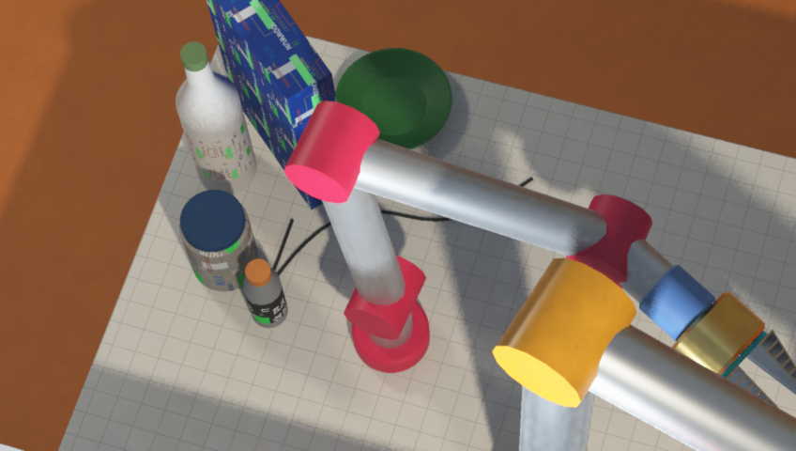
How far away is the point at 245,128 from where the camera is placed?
256.8 centimetres

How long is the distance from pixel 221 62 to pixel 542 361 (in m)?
1.059

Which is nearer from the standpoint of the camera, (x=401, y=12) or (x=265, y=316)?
(x=265, y=316)

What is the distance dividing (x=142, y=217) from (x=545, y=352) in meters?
1.630

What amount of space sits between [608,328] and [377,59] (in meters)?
0.958

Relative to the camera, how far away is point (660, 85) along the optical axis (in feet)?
11.110

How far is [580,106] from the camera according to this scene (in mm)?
2688

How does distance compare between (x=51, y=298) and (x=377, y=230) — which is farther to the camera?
(x=51, y=298)

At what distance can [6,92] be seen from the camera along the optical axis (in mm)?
3447

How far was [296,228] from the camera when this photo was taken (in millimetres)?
2639

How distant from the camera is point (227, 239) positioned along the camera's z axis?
249.3 centimetres

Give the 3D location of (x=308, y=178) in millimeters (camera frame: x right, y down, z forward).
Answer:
(-90, -47, 2122)

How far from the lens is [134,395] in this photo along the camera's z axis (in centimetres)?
256.0

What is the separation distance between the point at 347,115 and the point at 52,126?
139.8 centimetres

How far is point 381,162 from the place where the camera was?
213.4 centimetres

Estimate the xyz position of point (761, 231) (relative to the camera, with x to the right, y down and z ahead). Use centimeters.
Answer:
(45.0, 0.8, 260.3)
